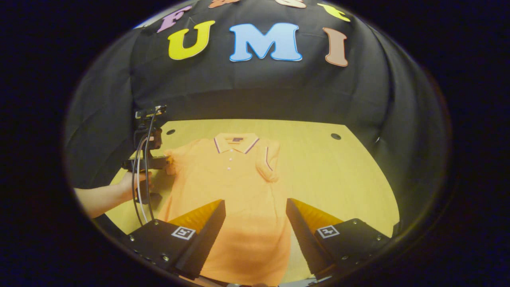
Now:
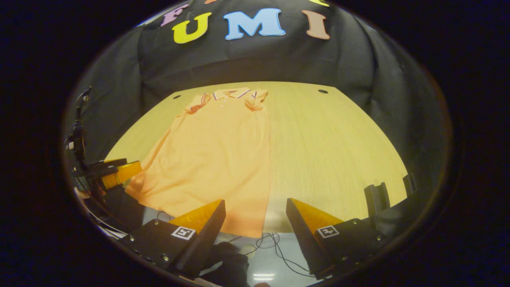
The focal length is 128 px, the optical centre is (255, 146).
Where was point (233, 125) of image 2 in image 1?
[248, 207]
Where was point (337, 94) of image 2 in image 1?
[347, 137]
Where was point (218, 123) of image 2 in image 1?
[229, 202]
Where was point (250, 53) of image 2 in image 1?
[257, 83]
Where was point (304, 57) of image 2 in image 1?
[319, 91]
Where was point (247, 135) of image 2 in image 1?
[267, 223]
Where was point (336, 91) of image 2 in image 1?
[346, 131]
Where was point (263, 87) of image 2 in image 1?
[272, 131]
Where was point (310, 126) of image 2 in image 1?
[329, 202]
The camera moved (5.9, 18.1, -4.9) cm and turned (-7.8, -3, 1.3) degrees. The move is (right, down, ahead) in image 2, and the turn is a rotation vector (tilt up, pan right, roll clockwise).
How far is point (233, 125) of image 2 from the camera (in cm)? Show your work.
Same point in image 1: (248, 207)
Lens distortion: too large to triangulate
Depth ≈ 32.2 cm
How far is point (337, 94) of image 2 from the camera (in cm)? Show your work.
Same point in image 1: (347, 137)
Lens distortion: too large to triangulate
Depth ≈ 49.9 cm
